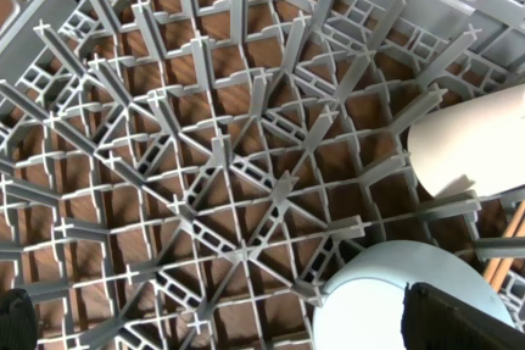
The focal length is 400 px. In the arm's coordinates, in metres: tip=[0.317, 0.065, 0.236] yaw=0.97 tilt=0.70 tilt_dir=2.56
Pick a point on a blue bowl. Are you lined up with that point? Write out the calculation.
Blue bowl: pixel (394, 312)
Where the gripper would land if it went straight down: (218, 277)
Gap right in the picture ~ 0.042 m
Gap up in the picture ~ -0.001 m
Picture right, in the arm's axes = (cos(yaw), sin(yaw)) = (cos(0.97), sin(0.97)) = (0.565, 0.825)
Picture up, in the arm's axes = (-sin(yaw), cos(yaw)) = (-0.825, 0.565)
Move = gap right * picture right + gap up * picture up = 0.042 * (0.565, 0.825) + (-0.001) * (-0.825, 0.565) = (0.025, 0.034) m
Target = tip + move = (0.317, 0.065) + (0.025, 0.034) = (0.342, 0.099) m
Length of the move = sqrt(0.025**2 + 0.034**2) = 0.042 m
Lined up (within 0.02 m)? 0.042 >= 0.02, so no
